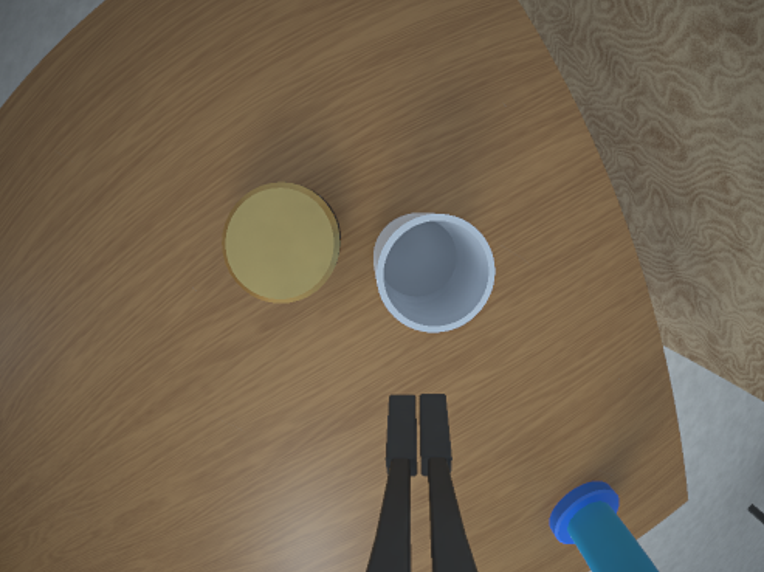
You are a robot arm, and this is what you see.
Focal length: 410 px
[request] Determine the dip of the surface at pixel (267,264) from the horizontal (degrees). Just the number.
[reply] 0
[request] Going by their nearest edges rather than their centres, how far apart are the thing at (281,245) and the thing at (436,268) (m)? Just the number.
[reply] 0.025
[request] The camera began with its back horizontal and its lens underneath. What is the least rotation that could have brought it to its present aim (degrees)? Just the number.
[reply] 12
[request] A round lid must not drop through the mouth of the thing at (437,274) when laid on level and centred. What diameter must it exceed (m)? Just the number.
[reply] 0.065
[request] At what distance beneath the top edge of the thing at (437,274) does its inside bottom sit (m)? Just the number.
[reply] 0.074
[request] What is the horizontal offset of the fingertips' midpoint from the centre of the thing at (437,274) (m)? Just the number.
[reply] 0.040
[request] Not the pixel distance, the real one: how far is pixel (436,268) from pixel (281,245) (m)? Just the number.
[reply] 0.121
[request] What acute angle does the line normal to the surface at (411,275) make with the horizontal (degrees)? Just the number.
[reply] 90
